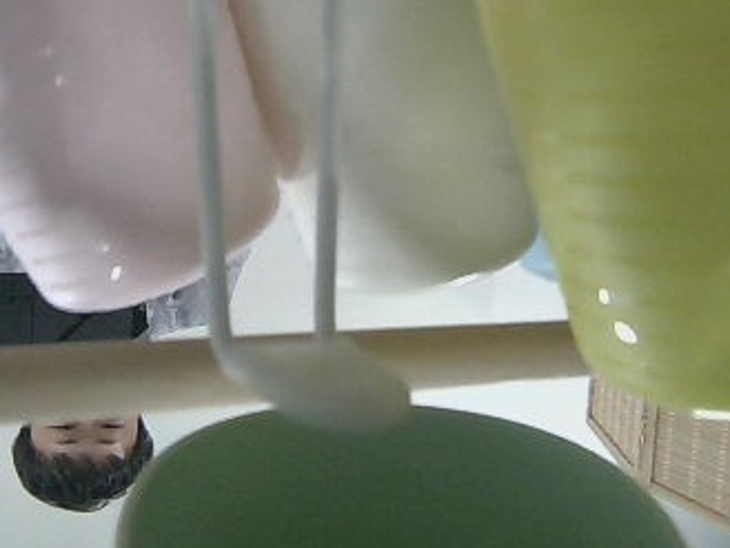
distance from camera to the spot at pixel <342, 369> (centimeters)? -> 16 cm
What's the additional depth of the spot at pixel <165, 234> compared with the spot at pixel <660, 513> (centimeters)? -> 5 cm
Measure the straight-line distance from the spot at pixel <660, 513> to the spot at pixel <342, 369>. [centimeters] -> 5 cm
Estimate how far from the lens the spot at pixel <242, 396> is. [centimeters] -> 19 cm
